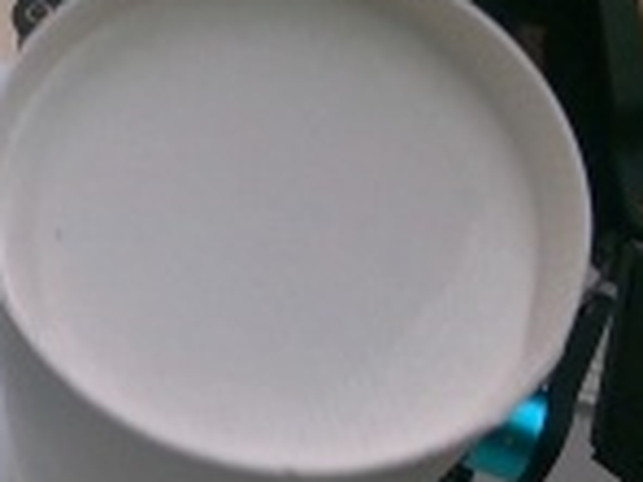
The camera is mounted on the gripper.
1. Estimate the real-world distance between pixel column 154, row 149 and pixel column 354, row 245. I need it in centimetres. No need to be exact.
2 centimetres.
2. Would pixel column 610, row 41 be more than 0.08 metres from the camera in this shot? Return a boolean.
True
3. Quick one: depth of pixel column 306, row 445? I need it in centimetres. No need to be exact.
8 centimetres.
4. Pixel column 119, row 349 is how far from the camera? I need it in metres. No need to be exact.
0.08 metres.
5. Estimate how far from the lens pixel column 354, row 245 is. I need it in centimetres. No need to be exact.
9 centimetres.
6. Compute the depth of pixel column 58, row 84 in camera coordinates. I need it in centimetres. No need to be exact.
9 centimetres.
